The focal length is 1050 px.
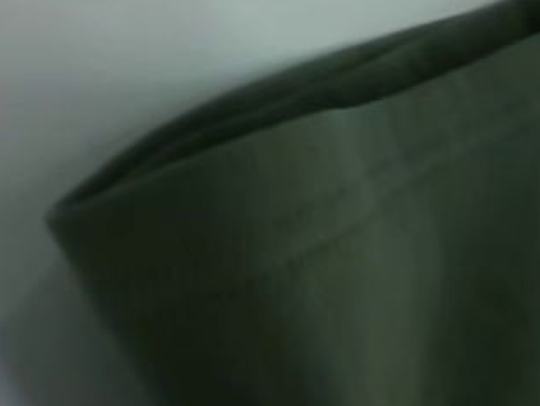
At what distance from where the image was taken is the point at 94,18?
0.659 ft

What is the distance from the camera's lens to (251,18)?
0.775 feet

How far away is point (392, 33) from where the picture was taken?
278 mm

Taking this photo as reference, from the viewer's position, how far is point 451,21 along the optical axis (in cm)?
29.9

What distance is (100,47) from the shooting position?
201 mm

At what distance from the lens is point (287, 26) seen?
24.6 cm

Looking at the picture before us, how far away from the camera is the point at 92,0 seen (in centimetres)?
20.1
